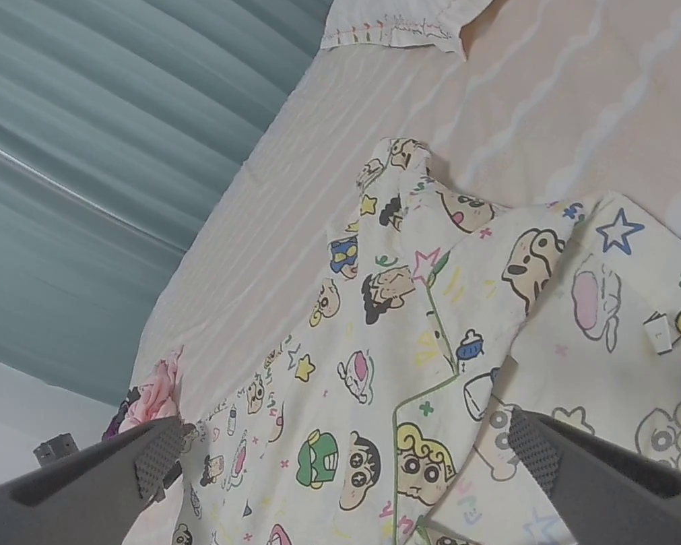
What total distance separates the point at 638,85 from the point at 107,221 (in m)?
1.936

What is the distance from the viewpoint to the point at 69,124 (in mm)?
1234

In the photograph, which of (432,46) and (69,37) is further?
(69,37)

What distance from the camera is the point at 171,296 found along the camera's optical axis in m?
1.281

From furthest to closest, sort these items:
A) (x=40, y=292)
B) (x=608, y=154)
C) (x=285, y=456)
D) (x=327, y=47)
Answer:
1. (x=40, y=292)
2. (x=327, y=47)
3. (x=285, y=456)
4. (x=608, y=154)

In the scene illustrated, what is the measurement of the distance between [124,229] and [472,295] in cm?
182.2

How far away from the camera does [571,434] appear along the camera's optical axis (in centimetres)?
6.9

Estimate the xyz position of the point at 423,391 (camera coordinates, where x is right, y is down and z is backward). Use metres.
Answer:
(0.052, 0.074, -0.210)

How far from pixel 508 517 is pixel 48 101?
1.911 metres

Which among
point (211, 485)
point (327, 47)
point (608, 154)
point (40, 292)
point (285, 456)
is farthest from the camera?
point (40, 292)

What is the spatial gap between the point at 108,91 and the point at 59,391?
7.123ft

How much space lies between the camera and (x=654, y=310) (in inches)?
4.85

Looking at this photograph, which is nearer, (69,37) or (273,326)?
(273,326)

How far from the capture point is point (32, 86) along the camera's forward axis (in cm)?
108.1

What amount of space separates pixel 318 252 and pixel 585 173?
305mm

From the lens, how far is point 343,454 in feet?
0.827

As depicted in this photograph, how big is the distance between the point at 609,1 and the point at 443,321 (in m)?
0.309

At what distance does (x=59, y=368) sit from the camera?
6.423 ft

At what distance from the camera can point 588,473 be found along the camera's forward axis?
57 mm

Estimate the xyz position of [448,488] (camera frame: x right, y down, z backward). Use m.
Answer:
(0.062, 0.124, -0.179)

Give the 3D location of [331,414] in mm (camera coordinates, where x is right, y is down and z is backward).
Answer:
(-8, 119, -283)

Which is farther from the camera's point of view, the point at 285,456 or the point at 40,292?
the point at 40,292

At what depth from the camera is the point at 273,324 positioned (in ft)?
1.462
